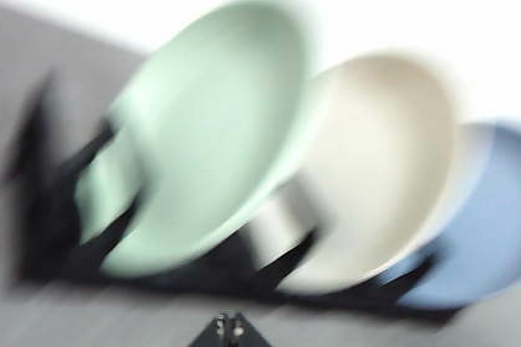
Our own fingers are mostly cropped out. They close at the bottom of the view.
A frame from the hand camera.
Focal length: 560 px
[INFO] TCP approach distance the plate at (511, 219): 34.6 centimeters
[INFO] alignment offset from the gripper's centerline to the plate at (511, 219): 24.7 centimeters right, then 10.0 centimeters down
